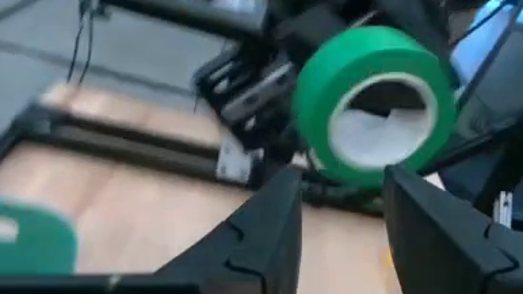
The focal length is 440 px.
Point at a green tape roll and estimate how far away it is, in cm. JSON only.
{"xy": [373, 56], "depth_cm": 16.2}
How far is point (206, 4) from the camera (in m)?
1.04
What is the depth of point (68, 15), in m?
3.12
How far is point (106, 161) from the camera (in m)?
0.64
